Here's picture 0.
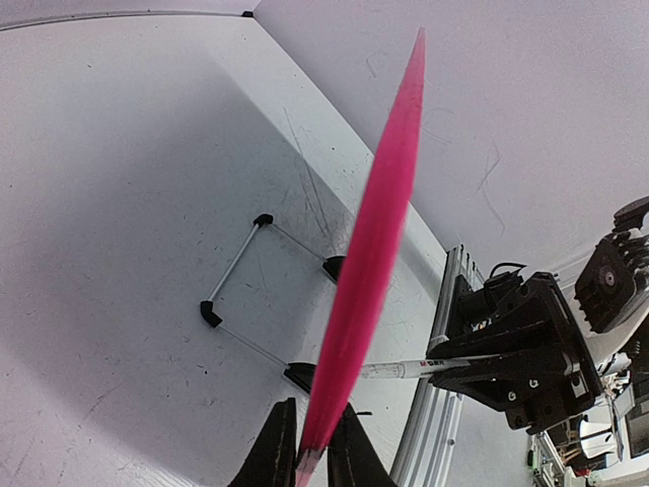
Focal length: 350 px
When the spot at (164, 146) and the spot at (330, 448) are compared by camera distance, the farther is the spot at (164, 146).
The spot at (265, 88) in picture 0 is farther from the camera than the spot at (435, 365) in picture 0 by 38 centimeters.
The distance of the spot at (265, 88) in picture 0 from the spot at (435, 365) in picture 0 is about 52 centimeters.
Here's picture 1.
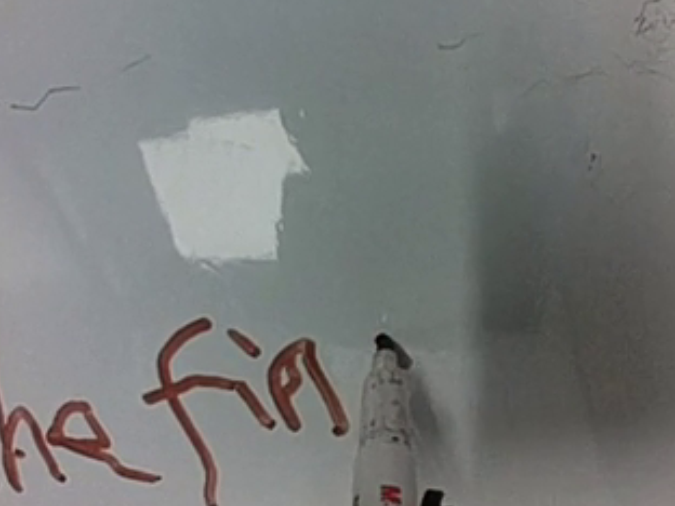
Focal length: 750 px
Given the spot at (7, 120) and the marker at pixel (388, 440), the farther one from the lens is the spot at (7, 120).
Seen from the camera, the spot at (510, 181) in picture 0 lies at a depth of 65 centimeters.
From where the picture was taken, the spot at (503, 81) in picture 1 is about 13 centimeters away.
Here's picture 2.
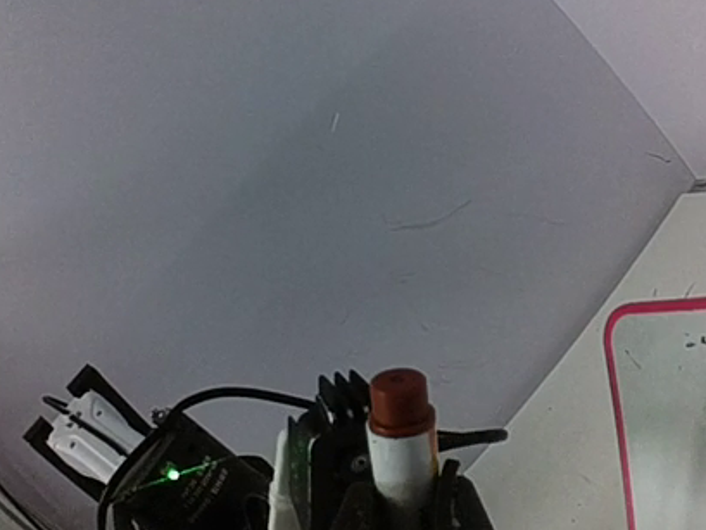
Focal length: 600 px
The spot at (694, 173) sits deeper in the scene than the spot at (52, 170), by 17 centimeters.
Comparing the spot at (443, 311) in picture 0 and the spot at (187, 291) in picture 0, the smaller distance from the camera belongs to the spot at (187, 291) in picture 0.
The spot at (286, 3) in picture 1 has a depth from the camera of 13 centimeters.
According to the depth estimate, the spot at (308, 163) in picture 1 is 14 centimeters from the camera.
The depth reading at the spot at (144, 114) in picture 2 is 70 centimeters.
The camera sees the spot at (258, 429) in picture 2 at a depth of 75 centimeters.
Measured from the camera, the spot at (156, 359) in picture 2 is 72 centimeters away.
